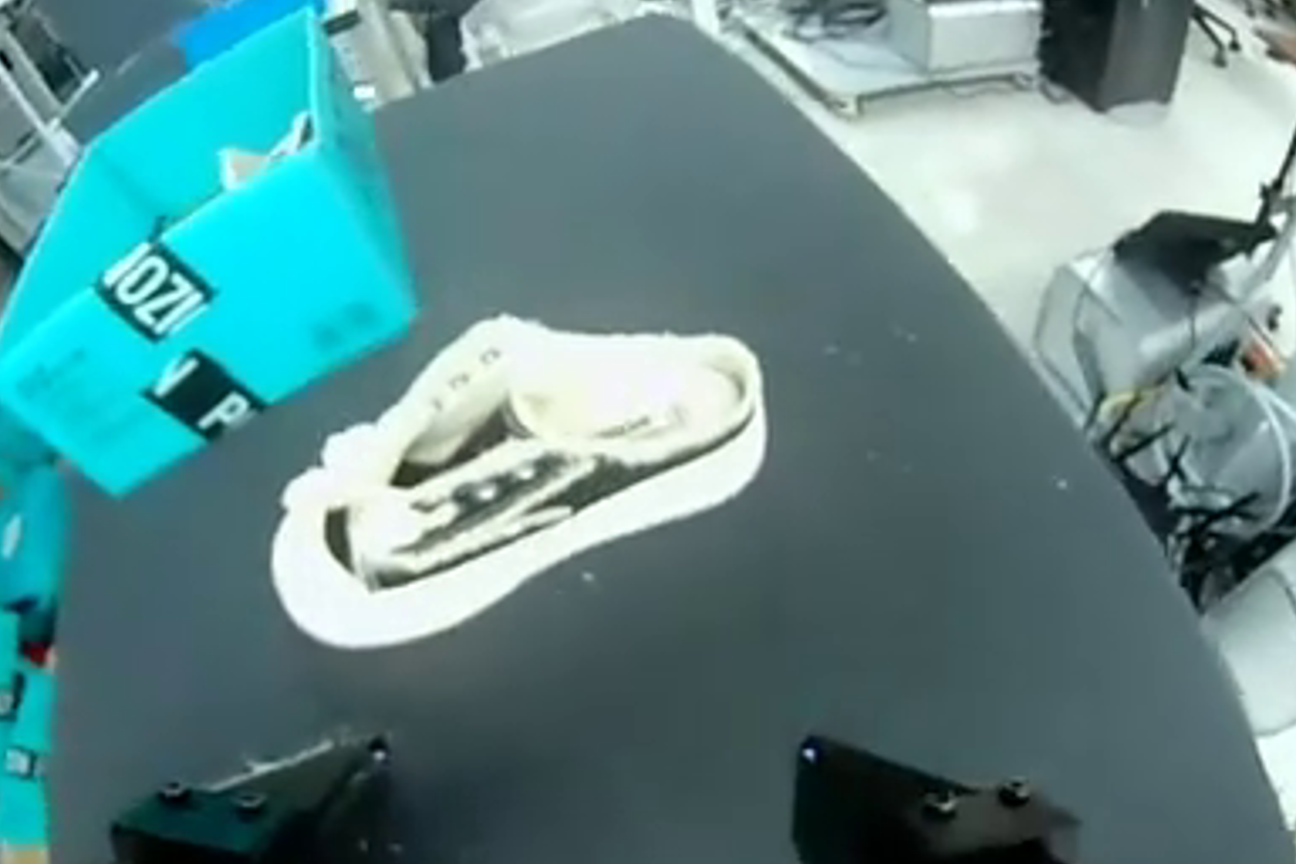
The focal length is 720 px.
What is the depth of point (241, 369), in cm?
43.6
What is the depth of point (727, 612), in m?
0.32
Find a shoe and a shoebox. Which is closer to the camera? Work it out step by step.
Shoe: at (545, 443), depth ≈ 28.0 cm
Shoebox: at (183, 302), depth ≈ 37.7 cm
Compare the depths: 28.0 < 37.7
Answer: shoe
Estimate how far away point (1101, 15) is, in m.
1.26
